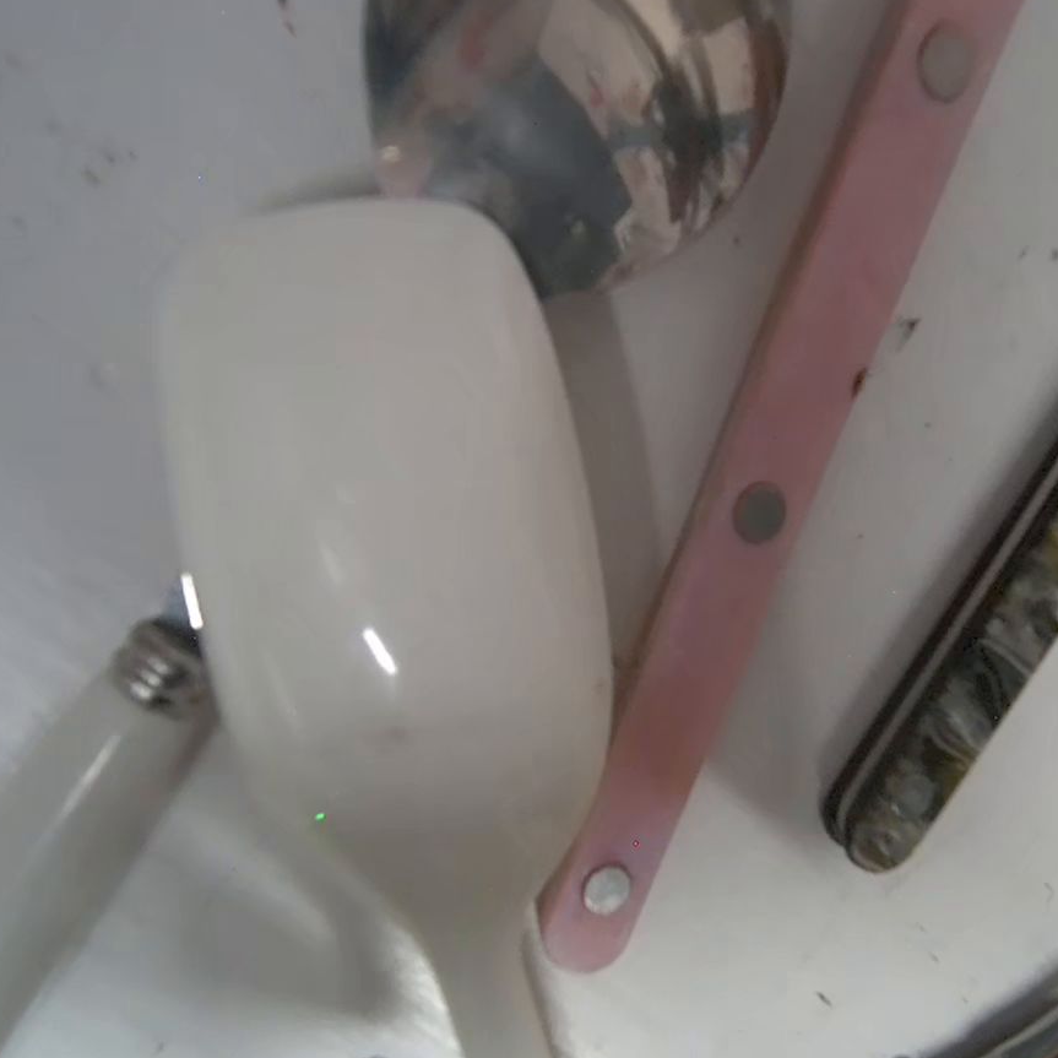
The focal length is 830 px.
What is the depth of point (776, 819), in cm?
11.5
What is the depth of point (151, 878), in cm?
9.3
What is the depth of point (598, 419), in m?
0.093
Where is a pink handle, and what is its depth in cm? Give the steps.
Position in the image: (858, 240)
Opposite edges: (728, 422), (826, 462)
Size in the image = √((826 - 728)² + (462 - 422)²) = 106 px
Real size ≈ 1.2 cm
Depth = focal length × real size / size in the image = 830 × 1.2 / 106 = 9.4 cm
